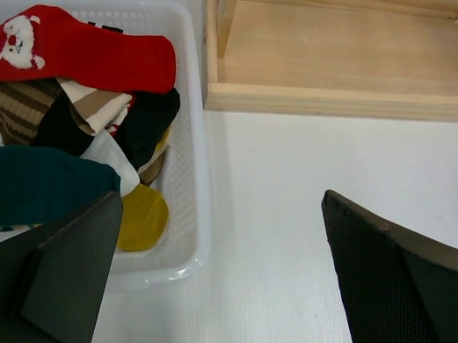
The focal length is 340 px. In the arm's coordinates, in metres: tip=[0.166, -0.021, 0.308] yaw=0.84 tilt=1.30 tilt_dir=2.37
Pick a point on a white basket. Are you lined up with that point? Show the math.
White basket: at (191, 207)
Where the gripper would land if lowered straight down: (194, 260)
Gap right in the image ~ -0.005 m
Gap up in the image ~ 0.055 m
Image right, in the arm's axes = (cos(yaw), sin(yaw)) = (cos(0.84), sin(0.84)) = (0.667, 0.745)
Image up, in the arm's axes = (-sin(yaw), cos(yaw)) = (-0.745, 0.667)
Move = gap right * image right + gap up * image up = -0.005 * (0.667, 0.745) + 0.055 * (-0.745, 0.667) = (-0.044, 0.033) m
Target = tip + move = (0.166, -0.021) + (-0.044, 0.033) = (0.122, 0.012) m
Length of the move = sqrt((-0.044)**2 + 0.033**2) = 0.055 m
Lined up (within 0.02 m)? 0.055 >= 0.02, so no
